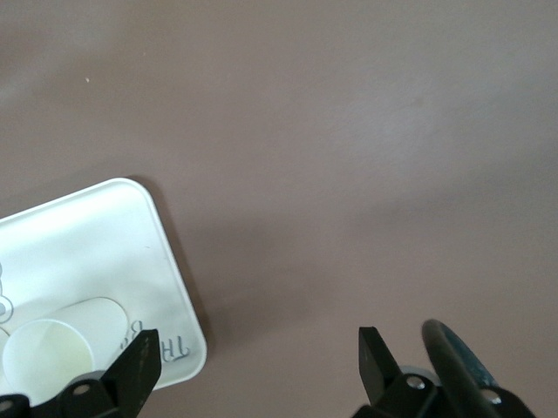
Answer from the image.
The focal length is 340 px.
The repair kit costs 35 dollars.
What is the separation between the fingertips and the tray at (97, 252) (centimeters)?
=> 26.2
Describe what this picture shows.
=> A white tray with a white cup lying on it rests on a smooth brownish surface, with black gripper parts at the bottom edge.
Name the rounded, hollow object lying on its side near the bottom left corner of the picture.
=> A white cup
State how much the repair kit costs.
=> The repair kit costs 35 dollars.
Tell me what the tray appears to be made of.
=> The tray appears to be made of plastic.
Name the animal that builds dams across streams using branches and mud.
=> The beaver
